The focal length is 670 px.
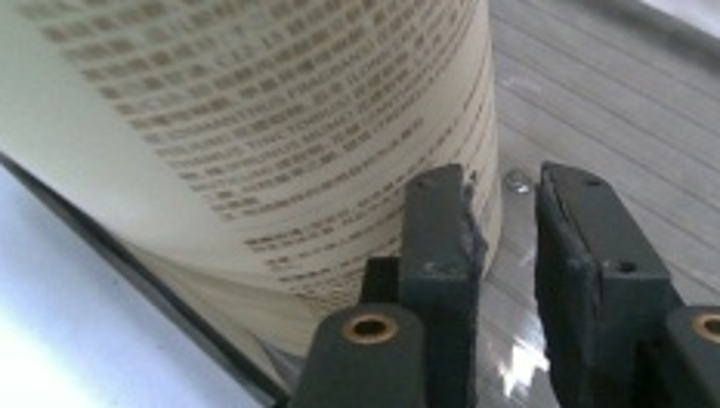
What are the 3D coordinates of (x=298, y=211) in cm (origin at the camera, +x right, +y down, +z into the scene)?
(-0.8, 0.1, 9.3)

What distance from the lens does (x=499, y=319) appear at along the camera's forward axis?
0.17 metres

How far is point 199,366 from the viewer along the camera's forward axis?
181mm

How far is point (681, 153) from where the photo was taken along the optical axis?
174 mm

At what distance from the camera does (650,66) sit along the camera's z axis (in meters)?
0.19

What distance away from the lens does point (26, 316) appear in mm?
199

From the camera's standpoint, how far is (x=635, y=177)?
17.4 cm

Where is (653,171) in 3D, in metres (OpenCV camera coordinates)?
(0.079, -0.009, 0.173)

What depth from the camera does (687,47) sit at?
0.610 ft

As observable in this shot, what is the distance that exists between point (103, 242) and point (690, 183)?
16.5cm

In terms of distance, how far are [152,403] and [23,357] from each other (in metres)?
0.04

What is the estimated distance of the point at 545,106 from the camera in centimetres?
18.9

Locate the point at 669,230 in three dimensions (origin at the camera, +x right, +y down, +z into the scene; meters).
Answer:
(0.080, 0.007, 0.166)

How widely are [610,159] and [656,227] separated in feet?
0.07

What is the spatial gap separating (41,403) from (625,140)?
0.17 meters

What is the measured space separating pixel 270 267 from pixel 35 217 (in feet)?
0.45

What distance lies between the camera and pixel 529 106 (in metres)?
0.19
